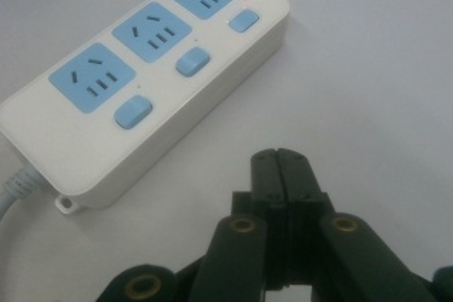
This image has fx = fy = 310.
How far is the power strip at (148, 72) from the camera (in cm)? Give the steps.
Physical size ~ 7.4 cm
Endpoints: (113, 25), (190, 129)
Size in the image = sqrt((190 - 113)**2 + (129 - 25)**2) = 129 px
Distance from the camera = focal length * physical size / size in the image = 310 * 7.4 / 129 = 17.8 cm
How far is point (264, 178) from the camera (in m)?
0.09
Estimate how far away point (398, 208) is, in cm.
17.3
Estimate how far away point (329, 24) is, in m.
0.22
